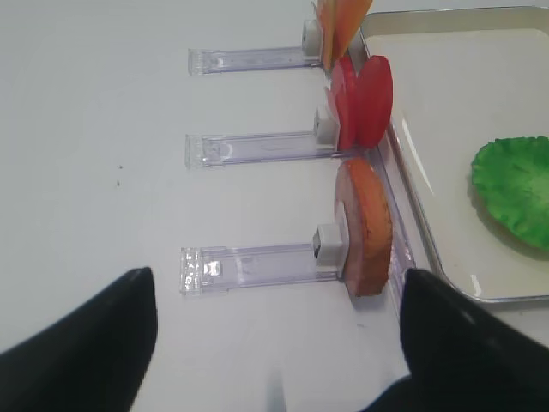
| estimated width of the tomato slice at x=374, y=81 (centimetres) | 3.2 |
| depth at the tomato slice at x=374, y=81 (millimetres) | 356 |
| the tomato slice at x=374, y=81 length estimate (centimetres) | 7.9 |
